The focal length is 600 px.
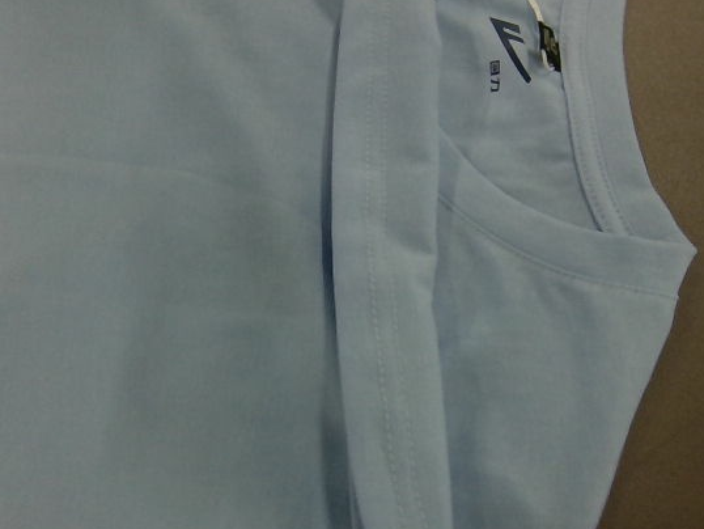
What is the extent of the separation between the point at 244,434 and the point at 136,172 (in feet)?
0.358

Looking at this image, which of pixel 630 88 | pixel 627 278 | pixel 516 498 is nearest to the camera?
pixel 516 498

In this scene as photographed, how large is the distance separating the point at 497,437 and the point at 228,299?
0.100 meters

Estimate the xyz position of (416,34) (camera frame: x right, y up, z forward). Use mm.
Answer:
(26, 93, 244)

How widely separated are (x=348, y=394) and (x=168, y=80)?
0.149m

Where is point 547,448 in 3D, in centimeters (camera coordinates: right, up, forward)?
(5.9, -5.6, 18.4)

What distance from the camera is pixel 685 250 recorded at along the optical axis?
0.202 meters

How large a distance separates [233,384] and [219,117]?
106 millimetres

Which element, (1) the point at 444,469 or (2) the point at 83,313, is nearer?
(1) the point at 444,469

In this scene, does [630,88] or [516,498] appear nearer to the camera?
[516,498]

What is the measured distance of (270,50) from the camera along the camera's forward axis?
250mm

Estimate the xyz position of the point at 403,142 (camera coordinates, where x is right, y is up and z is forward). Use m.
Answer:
(0.019, 0.046, 0.226)

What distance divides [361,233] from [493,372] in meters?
0.065

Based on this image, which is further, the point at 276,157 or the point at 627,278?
the point at 276,157

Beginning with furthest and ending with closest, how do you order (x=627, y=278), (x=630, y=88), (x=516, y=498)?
(x=630, y=88), (x=627, y=278), (x=516, y=498)

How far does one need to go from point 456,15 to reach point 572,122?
0.068 metres

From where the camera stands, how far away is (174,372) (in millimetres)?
203

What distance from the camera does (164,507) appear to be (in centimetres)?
18.8

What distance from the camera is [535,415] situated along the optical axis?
187 millimetres

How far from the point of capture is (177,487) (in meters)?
0.190

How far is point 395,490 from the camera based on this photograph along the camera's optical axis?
18.2 centimetres

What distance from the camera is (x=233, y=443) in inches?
7.61

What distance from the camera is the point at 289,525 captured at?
0.601 ft
